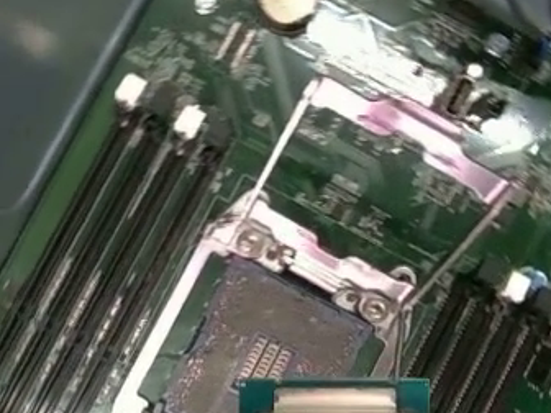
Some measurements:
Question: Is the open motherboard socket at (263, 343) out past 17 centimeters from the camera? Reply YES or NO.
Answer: YES

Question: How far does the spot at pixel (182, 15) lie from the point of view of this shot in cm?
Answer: approximately 22.1 centimeters

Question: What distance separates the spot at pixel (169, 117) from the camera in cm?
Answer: approximately 20.7 centimeters

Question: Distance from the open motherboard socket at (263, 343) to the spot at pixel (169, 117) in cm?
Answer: approximately 8.0 centimeters

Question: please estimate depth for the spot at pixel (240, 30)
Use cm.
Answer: approximately 22.1 centimeters

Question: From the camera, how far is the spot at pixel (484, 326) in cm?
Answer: approximately 21.5 centimeters

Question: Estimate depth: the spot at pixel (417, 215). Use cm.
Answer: approximately 22.1 centimeters

